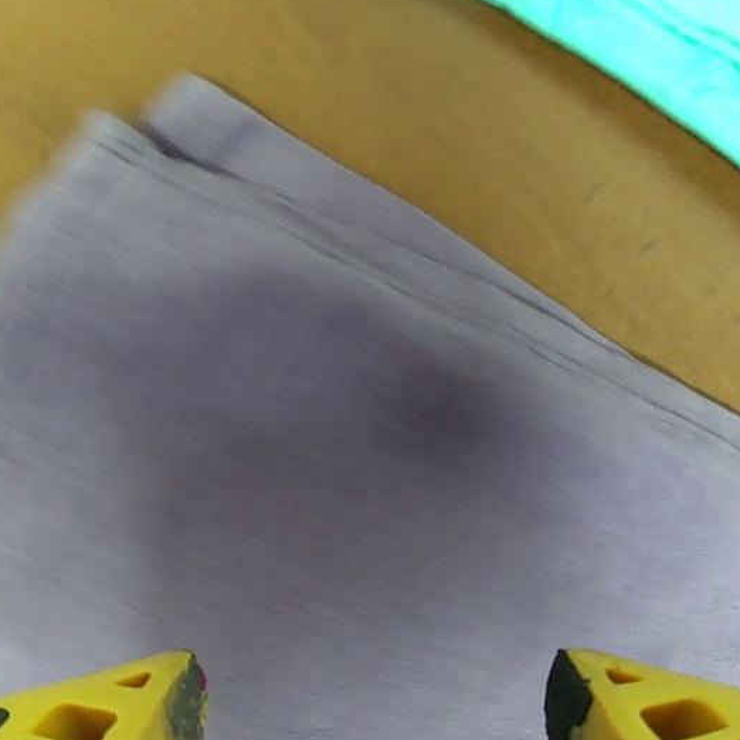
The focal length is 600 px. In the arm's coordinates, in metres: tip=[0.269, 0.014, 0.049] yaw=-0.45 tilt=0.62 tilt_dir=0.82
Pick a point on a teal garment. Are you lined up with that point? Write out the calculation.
Teal garment: at (647, 6)
Spot straight below the gripper: (358, 609)
Gap right in the picture ≈ 0.082 m
Gap up in the picture ≈ 0.167 m
Picture right, in the arm's axes = (cos(yaw), sin(yaw)) = (cos(-0.45), sin(-0.45)) = (0.900, -0.435)
Picture up, in the arm's axes = (-sin(yaw), cos(yaw)) = (0.435, 0.900)
Move = gap right × picture right + gap up × picture up = 0.082 × (0.900, -0.435) + 0.167 × (0.435, 0.900) = (0.146, 0.115) m
Goal = tip + move = (0.269, 0.014) + (0.146, 0.115) = (0.415, 0.129) m
Length of the move = √(0.146² + 0.115²) = 0.186 m
Lined up (within 0.02 m)? 0.186 ≥ 0.02, so no
